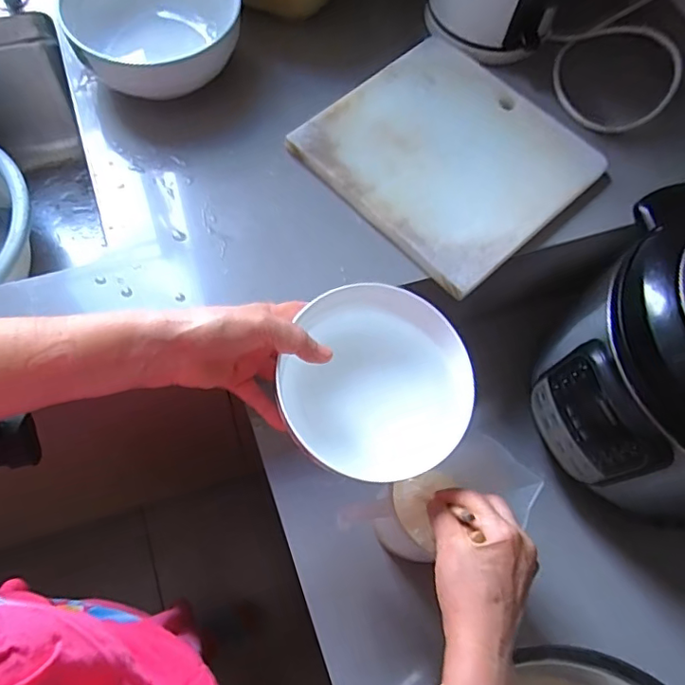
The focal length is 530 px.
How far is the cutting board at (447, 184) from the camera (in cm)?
55.6
